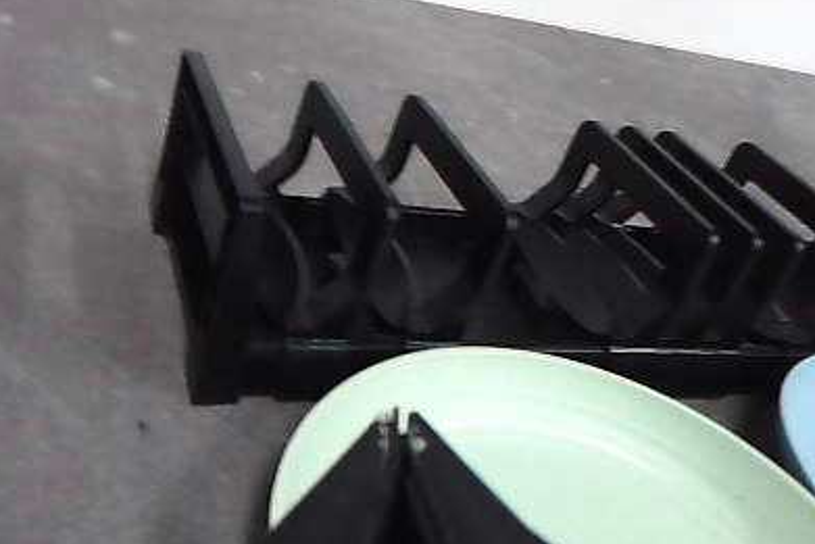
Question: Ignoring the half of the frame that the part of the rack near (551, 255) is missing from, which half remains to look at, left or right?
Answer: right

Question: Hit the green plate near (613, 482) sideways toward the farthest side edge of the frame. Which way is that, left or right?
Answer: left

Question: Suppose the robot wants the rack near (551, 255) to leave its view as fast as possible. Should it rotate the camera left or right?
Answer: left

